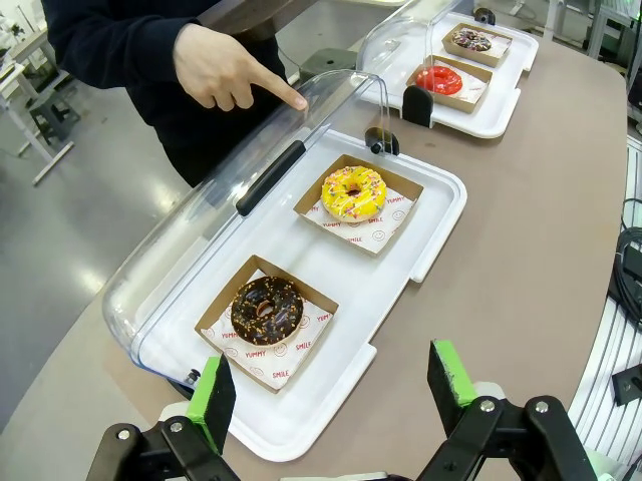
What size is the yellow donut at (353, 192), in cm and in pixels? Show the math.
Actual size ≈ 9.0 cm
Edge pixels: (322, 194), (385, 194)
Size in the image = 385 - 322 = 63 px
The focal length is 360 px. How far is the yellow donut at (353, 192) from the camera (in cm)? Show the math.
Distance from the camera = focal length * actual size / size in the image = 360 * 9.0 / 63 = 51.4 cm
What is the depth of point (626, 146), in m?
0.515
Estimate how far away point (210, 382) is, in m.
0.117
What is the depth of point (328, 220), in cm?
52.6
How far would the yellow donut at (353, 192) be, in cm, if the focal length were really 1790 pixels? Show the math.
Distance from the camera = focal length * actual size / size in the image = 1790 * 9.0 / 63 = 255.7 cm
